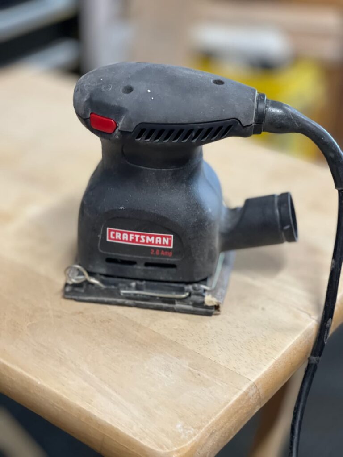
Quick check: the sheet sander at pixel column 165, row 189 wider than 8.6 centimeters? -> yes
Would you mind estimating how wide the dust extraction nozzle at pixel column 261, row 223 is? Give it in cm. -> 3.0 centimeters
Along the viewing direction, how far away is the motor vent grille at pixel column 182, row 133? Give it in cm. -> 48.9 centimeters
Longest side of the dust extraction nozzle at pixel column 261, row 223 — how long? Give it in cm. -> 4.7 centimeters
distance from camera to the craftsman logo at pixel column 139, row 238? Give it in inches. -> 20.5 inches
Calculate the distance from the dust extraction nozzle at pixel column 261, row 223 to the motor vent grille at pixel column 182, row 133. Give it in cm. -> 8.7 centimeters
